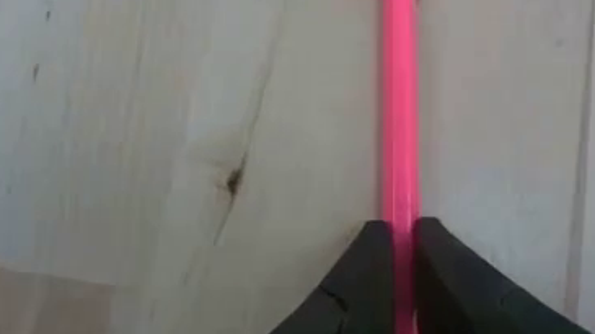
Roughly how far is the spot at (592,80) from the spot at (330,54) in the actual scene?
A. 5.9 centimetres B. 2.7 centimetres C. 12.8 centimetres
A
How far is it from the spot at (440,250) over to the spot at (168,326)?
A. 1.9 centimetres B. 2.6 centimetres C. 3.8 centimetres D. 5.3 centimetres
D
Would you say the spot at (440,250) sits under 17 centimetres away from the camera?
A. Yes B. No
A
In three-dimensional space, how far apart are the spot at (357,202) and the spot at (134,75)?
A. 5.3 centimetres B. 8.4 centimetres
A
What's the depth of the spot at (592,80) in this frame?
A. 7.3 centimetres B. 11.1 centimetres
B
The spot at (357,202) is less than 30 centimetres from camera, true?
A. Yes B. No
A
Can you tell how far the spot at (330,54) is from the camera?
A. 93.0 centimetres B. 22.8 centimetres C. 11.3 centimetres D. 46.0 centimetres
C
